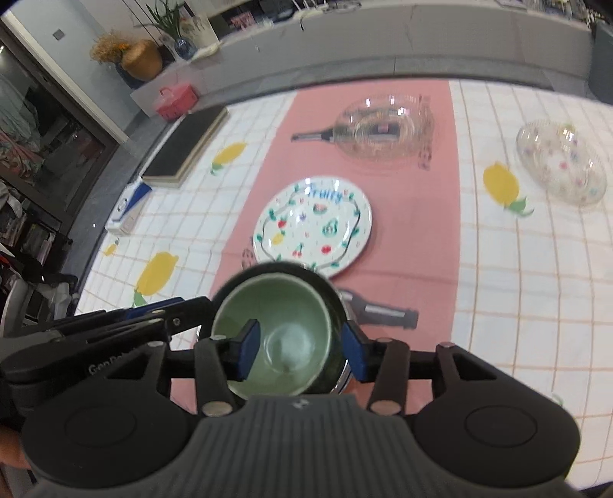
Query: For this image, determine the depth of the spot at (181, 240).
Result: About 42.9 centimeters from the camera.
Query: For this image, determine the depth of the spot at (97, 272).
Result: About 51.3 centimeters from the camera.
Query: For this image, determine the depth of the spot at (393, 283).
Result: About 27.8 centimeters from the camera.
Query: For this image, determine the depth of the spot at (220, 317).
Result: About 21.8 centimeters from the camera.
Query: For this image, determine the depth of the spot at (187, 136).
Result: About 54.5 centimeters from the camera.
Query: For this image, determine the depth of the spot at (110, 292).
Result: About 45.9 centimeters from the camera.
